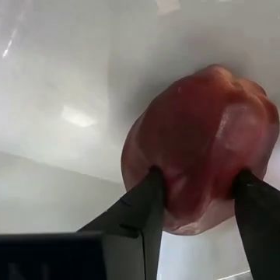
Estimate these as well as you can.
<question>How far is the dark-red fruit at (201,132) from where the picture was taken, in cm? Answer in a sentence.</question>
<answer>Relative to the camera, the dark-red fruit at (201,132) sits at a depth of 8.9 cm.</answer>
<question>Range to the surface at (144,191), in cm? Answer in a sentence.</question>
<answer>The camera sees the surface at (144,191) at a depth of 8.0 cm.</answer>
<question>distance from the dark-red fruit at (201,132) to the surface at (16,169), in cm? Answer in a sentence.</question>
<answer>The actual distance between the dark-red fruit at (201,132) and the surface at (16,169) is close to 9.0 cm.</answer>
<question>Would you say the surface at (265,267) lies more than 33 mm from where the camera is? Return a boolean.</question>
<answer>true</answer>
